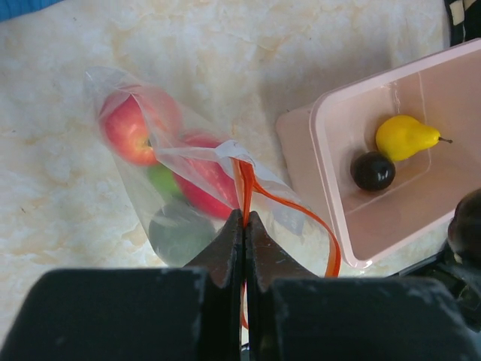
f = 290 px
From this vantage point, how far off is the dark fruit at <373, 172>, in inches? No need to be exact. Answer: From the lens, the dark fruit at <373, 172> is about 18 inches away.
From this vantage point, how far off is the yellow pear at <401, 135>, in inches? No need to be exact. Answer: From the lens, the yellow pear at <401, 135> is about 18 inches away.
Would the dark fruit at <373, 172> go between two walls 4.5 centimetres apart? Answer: no
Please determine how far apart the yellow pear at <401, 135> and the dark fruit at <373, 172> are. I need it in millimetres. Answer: From the yellow pear at <401, 135> to the dark fruit at <373, 172> it is 77 millimetres.
